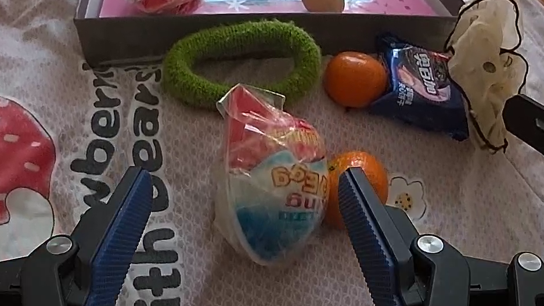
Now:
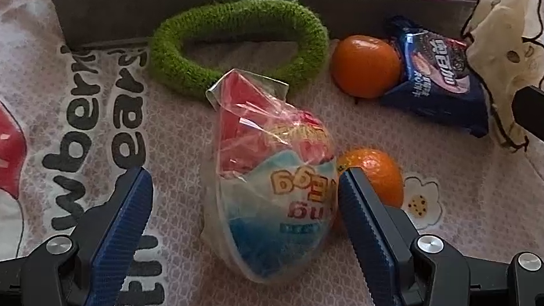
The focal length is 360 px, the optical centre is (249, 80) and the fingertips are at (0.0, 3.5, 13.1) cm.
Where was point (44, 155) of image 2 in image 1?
[72, 160]
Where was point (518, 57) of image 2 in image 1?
[495, 68]
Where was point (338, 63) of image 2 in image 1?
[330, 77]
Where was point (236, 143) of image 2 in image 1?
[242, 145]
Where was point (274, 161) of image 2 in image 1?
[273, 159]
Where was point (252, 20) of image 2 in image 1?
[254, 40]
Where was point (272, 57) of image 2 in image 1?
[272, 72]
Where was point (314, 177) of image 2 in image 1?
[307, 173]
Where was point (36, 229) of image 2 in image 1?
[66, 224]
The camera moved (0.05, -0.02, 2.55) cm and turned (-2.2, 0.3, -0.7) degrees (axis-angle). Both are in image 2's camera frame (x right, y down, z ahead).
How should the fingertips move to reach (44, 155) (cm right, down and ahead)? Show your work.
Same point in image 1: (72, 160)
Lens distortion: too large to triangulate
Estimated depth ≈ 14.2 cm
Right of the camera ≈ -9.3 cm
Down from the camera ≈ 3.4 cm
From the fingertips = (right, down, depth) − fingertips = (-9.3, 3.4, 14.2) − (0.0, 3.5, 13.1) = (-9.3, -0.1, 1.1) cm
If I closed now, would that point be between the fingertips? no
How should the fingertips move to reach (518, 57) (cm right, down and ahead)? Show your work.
Same point in image 1: (495, 68)
Lens distortion: too large to triangulate
Estimated depth ≈ 15.8 cm
Right of the camera ≈ 15.0 cm
Down from the camera ≈ -1.3 cm
From the fingertips = (right, down, depth) − fingertips = (15.0, -1.3, 15.8) − (0.0, 3.5, 13.1) = (15.0, -4.8, 2.7) cm
If I closed now, would that point be between the fingertips? no
